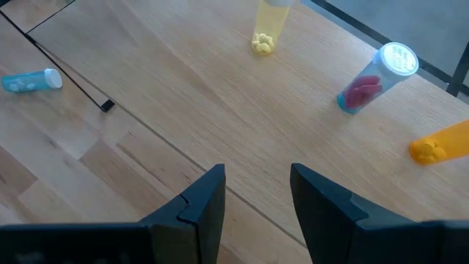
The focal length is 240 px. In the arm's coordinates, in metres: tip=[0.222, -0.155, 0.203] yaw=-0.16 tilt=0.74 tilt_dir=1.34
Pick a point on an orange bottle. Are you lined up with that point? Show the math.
Orange bottle: pixel (443, 143)
Going straight down, the gripper lands at: (246, 193)
Error right in the image ≈ 0.144 m
Error up in the image ≈ 0.034 m
Image right, in the arm's axes = (cos(yaw), sin(yaw)) = (cos(-0.16), sin(-0.16)) = (0.987, -0.159)
Image up, in the arm's axes = (-sin(yaw), cos(yaw)) = (0.159, 0.987)
Move = error right × image right + error up × image up = 0.144 × (0.987, -0.159) + 0.034 × (0.159, 0.987) = (0.148, 0.011) m
Goal = tip + move = (0.222, -0.155) + (0.148, 0.011) = (0.370, -0.144) m
Distance to move = √(0.148² + 0.011²) = 0.148 m
Lined up (within 0.02 m)? 0.148 ≥ 0.02, so no
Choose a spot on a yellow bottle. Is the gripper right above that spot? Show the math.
Yellow bottle: pixel (265, 29)
Going straight down, the gripper lands at: (246, 193)
Error right in the image ≈ 0.014 m
Error up in the image ≈ 0.129 m
Image right, in the arm's axes = (cos(yaw), sin(yaw)) = (cos(-0.16), sin(-0.16)) = (0.987, -0.159)
Image up, in the arm's axes = (-sin(yaw), cos(yaw)) = (0.159, 0.987)
Move = error right × image right + error up × image up = 0.014 × (0.987, -0.159) + 0.129 × (0.159, 0.987) = (0.034, 0.125) m
Goal = tip + move = (0.222, -0.155) + (0.034, 0.125) = (0.256, -0.030) m
Distance to move = √(0.034² + 0.125²) = 0.130 m
Lined up (within 0.02 m)? 0.130 ≥ 0.02, so no
